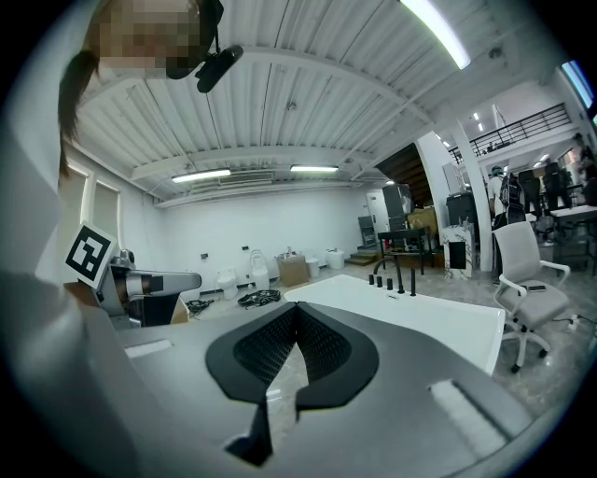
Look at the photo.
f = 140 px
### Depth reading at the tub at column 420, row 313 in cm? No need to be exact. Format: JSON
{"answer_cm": 61}

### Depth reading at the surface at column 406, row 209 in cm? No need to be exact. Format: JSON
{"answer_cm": 290}

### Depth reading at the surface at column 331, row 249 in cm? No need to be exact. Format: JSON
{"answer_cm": 428}

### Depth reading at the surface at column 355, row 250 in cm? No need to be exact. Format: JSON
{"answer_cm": 453}

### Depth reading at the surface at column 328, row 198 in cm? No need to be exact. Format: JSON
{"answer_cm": 442}

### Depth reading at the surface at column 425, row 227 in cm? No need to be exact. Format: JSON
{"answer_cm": 215}

